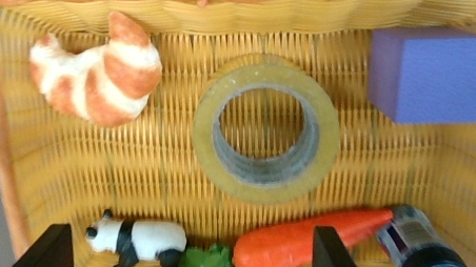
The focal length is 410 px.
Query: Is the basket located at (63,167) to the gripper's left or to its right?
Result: left
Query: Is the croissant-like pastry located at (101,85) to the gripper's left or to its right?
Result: left
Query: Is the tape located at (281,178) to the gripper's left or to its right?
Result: right
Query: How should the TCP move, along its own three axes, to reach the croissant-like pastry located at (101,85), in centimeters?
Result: 7.6 left, 5.8 up, 14.2 forward
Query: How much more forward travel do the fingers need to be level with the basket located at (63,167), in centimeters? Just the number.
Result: 19.5
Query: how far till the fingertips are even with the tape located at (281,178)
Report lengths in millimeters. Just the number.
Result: 158
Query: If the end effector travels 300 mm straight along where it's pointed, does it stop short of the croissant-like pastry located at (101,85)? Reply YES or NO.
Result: NO
